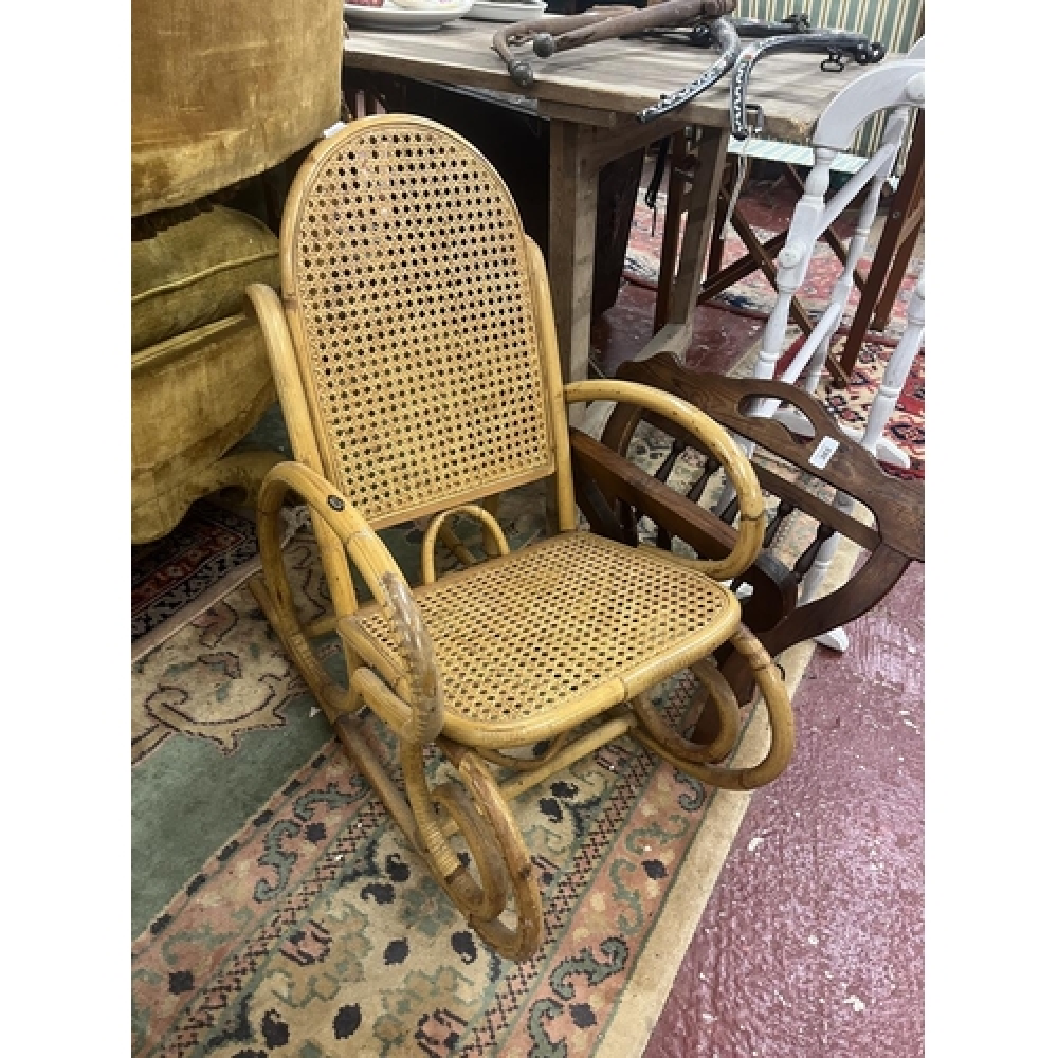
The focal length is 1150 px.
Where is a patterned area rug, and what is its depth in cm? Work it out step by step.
Position in the image: (348, 883)
Opposite edges: (132, 775), (678, 965)
Apparent size = sqrt((678 - 132)**2 + (965 - 775)**2) = 578 px
Actual size ~ 71.6 cm
Distance = focal length * actual size / apparent size = 1150 * 71.6 / 578 = 142.5 cm
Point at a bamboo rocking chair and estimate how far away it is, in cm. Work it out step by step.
Position in the image: (445, 458)
Opposite edges: (350, 128), (540, 940)
Apparent size = sqrt((540 - 350)**2 + (940 - 128)**2) = 834 px
Actual size ~ 100.4 cm
Distance = focal length * actual size / apparent size = 1150 * 100.4 / 834 = 138.4 cm
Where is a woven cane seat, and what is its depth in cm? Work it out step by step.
Position in the image: (534, 635)
Opposite edges: (381, 669), (733, 597)
Apparent size = sqrt((733 - 381)**2 + (669 - 597)**2) = 359 px
Actual size ~ 41.6 cm
Distance = focal length * actual size / apparent size = 1150 * 41.6 / 359 = 133.3 cm
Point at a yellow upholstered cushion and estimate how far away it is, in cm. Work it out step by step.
Position in the image: (197, 274)
Opposite edges: (132, 316), (267, 227)
Apparent size = sqrt((267 - 132)**2 + (316 - 227)**2) = 162 px
Actual size ~ 22.7 cm
Distance = focal length * actual size / apparent size = 1150 * 22.7 / 162 = 161.1 cm
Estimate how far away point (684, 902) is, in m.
1.43
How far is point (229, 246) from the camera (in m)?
1.66
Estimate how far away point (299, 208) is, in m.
1.32
